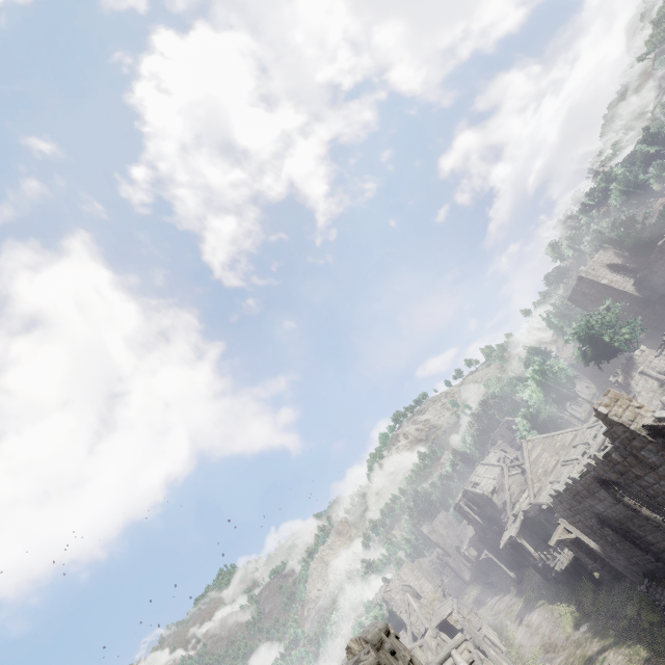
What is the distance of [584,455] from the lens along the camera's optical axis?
27141mm

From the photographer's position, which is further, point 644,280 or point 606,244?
point 606,244

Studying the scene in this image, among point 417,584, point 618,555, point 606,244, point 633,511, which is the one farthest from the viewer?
point 417,584

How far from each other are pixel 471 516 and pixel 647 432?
44201 millimetres

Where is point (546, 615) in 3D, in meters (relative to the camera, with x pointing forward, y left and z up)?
(26.72, -17.16, -22.75)

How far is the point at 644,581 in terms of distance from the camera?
15.0 meters

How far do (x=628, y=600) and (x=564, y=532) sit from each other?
4286 millimetres

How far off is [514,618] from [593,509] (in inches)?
1036

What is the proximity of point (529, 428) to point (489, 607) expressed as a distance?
86.3 ft

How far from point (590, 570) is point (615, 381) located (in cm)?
1473

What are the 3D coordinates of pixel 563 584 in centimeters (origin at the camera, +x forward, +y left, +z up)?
(2773, -1928, -2102)

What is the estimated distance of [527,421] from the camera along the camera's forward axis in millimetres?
42094

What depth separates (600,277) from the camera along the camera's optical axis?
3581cm

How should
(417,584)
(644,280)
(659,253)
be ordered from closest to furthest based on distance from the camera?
1. (659,253)
2. (644,280)
3. (417,584)

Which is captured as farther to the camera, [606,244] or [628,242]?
[606,244]

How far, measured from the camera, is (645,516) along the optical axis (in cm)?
1527

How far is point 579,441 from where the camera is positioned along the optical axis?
1144 inches

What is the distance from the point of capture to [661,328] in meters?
33.9

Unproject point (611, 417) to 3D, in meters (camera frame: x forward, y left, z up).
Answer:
(12.60, -10.57, -3.21)

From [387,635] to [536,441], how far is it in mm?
27338

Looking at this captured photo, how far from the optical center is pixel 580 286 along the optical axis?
122ft

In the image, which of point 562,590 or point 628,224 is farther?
point 628,224

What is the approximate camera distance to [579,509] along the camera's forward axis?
61.7 feet
